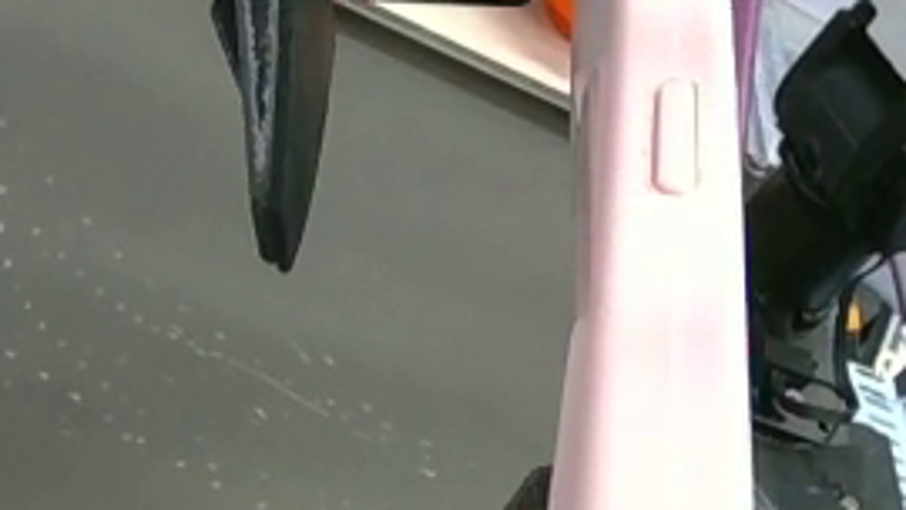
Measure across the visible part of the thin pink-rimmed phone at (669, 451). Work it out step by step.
Physical size ≈ 1.2 cm
Endpoints: (558, 451), (749, 451)
Apparent size = 749 − 558 = 191 px
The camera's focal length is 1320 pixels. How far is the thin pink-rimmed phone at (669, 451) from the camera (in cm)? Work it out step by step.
Distance = focal length × physical size ÷ apparent size = 1320 × 1.2 ÷ 191 = 8.3 cm
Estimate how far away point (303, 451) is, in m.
0.447
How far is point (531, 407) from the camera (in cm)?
52.1
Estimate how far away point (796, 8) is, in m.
0.902
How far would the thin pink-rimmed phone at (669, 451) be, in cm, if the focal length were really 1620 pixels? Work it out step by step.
Distance = focal length × physical size ÷ apparent size = 1620 × 1.2 ÷ 191 = 10.2 cm
